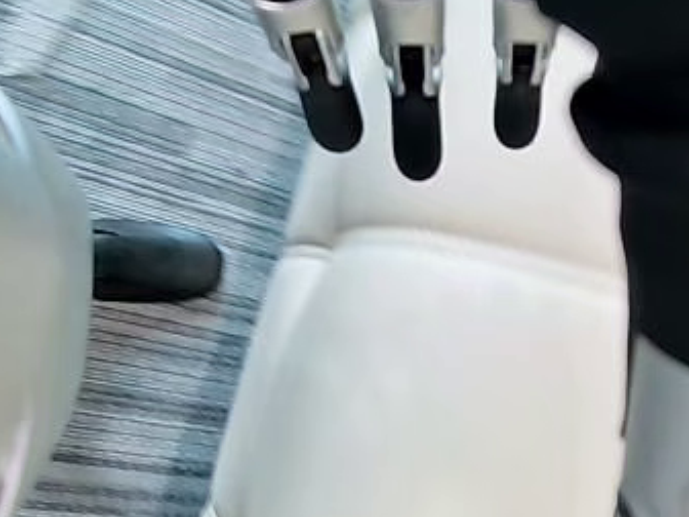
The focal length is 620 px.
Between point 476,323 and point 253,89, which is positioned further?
point 253,89

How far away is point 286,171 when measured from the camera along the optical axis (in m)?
0.604

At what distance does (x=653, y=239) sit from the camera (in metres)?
0.061

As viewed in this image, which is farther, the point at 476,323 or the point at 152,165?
the point at 152,165

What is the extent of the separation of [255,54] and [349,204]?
1.067 ft

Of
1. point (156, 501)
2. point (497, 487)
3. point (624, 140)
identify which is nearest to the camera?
point (624, 140)

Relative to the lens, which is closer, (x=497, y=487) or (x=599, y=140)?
(x=599, y=140)

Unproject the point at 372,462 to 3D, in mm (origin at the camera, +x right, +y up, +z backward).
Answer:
(12, -81, -250)

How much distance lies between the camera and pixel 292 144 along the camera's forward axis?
60.7 centimetres

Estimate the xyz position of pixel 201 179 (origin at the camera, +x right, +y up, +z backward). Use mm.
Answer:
(-119, 69, -583)

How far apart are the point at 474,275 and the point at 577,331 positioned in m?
0.047

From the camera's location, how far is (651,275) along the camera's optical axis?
6.3cm

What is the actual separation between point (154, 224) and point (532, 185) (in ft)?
1.304

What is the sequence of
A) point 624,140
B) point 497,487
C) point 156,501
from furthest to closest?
point 156,501 → point 497,487 → point 624,140

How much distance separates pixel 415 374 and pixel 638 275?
18.8cm

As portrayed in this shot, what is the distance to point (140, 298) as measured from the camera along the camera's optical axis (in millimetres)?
560

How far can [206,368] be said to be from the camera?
57.2 cm

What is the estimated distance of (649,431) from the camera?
7.1 cm

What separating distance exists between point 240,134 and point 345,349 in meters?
0.357

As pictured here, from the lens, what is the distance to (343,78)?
16.3cm

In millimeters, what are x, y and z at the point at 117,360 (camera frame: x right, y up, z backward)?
(-177, -83, -554)

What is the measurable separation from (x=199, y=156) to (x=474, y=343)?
40.5cm

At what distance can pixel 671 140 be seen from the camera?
0.054 meters
